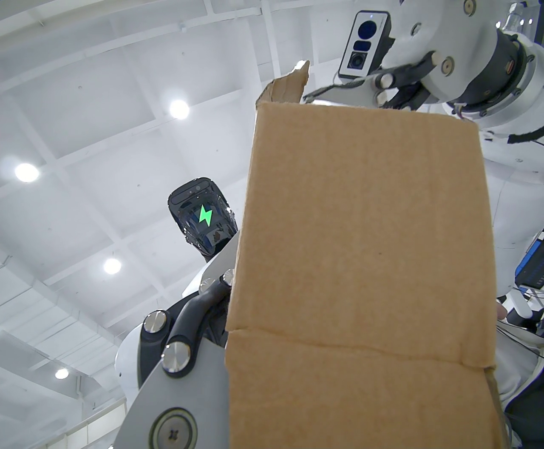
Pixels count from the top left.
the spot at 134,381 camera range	1.0 feet
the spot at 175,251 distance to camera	11.5 feet
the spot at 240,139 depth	10.2 feet
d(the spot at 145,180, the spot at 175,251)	4.1 feet
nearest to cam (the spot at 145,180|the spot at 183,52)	The spot at 183,52
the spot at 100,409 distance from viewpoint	13.9 feet
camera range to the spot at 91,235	9.7 feet
